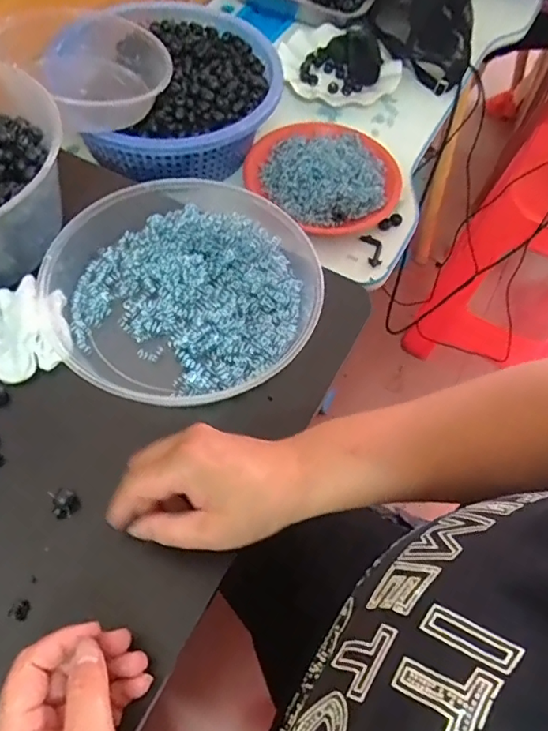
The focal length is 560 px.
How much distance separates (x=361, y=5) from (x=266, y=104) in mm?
342

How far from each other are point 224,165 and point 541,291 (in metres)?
1.186

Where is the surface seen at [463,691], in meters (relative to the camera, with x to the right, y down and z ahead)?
(0.070, 0.120, 0.205)

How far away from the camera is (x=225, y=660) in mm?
1040

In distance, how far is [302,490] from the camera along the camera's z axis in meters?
0.353

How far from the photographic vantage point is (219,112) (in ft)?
2.057

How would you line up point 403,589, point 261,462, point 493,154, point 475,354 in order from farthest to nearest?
1. point 493,154
2. point 475,354
3. point 261,462
4. point 403,589

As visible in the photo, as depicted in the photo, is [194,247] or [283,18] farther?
[283,18]

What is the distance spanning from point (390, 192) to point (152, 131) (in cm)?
29.1

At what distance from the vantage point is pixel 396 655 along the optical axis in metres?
0.234

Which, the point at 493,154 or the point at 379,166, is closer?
the point at 379,166

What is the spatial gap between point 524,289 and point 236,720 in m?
1.271

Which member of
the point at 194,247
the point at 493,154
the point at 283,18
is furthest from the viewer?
the point at 493,154

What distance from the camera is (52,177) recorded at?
0.482m

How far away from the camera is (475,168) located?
149.0 cm

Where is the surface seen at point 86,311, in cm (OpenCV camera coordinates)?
(-16.0, -4.6, 47.4)

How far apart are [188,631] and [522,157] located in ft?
3.544

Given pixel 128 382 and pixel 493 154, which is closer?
pixel 128 382

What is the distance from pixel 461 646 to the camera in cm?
22.1

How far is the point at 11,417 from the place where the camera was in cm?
49.3

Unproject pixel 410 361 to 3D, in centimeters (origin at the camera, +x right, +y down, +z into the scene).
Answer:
(32.8, -0.9, 133.9)

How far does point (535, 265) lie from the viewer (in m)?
1.457

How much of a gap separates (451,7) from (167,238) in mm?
676
